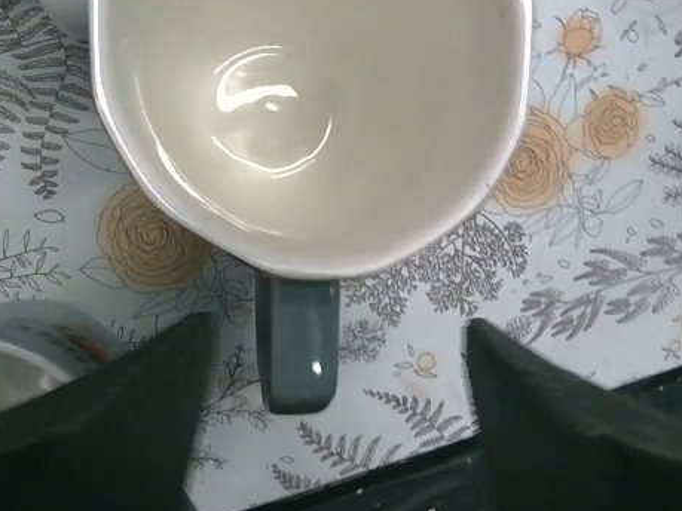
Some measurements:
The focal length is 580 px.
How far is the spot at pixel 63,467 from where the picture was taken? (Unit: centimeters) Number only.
7.0
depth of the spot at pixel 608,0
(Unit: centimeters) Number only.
23.5
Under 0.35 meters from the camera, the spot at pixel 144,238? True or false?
true
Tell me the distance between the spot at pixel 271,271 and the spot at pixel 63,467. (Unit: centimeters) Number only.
4.7
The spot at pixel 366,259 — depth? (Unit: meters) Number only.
0.108
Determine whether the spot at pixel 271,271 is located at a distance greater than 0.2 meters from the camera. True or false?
false
